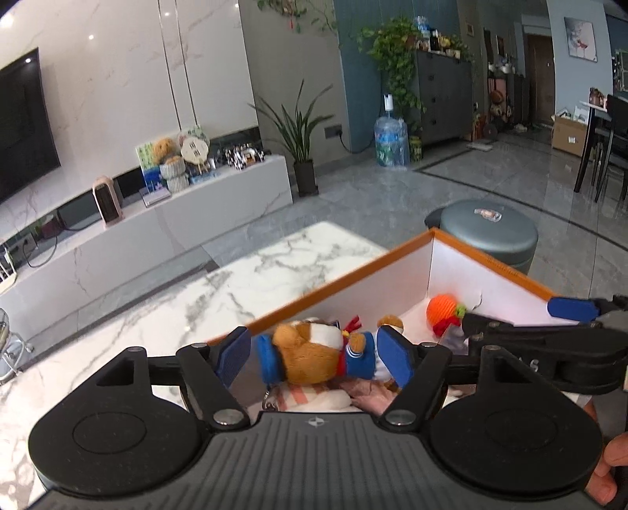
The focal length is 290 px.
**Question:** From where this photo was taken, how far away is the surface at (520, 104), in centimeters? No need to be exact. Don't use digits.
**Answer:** three hundred fifty-eight centimetres

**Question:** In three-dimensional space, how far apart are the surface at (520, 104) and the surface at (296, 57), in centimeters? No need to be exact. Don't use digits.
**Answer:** four hundred thirty-eight centimetres

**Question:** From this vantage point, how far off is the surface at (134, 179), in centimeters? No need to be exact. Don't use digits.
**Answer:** one hundred thirty-five centimetres

